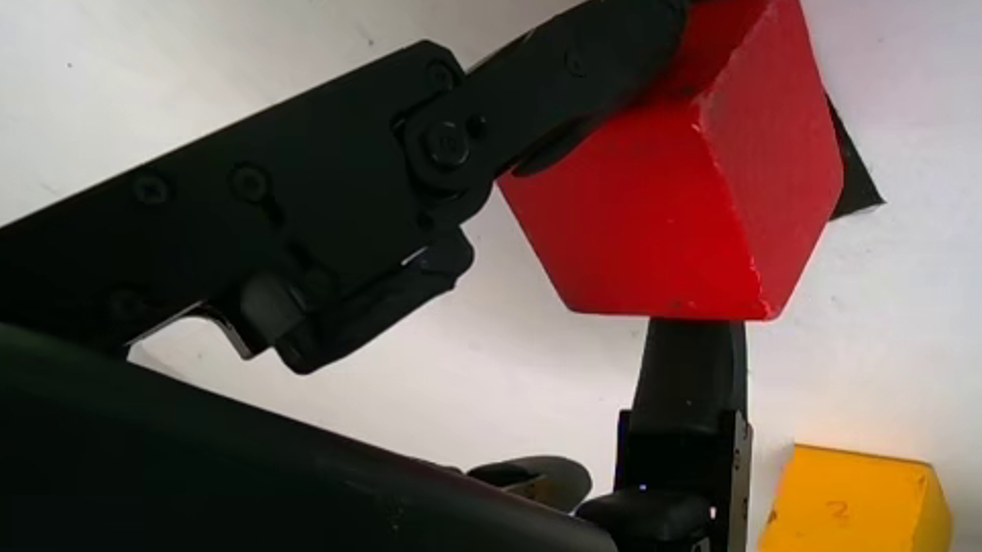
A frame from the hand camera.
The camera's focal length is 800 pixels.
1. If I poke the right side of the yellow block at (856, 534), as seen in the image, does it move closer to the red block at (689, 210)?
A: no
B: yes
B
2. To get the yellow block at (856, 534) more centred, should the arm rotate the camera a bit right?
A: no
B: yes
B
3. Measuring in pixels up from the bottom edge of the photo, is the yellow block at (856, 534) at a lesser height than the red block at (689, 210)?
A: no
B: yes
B
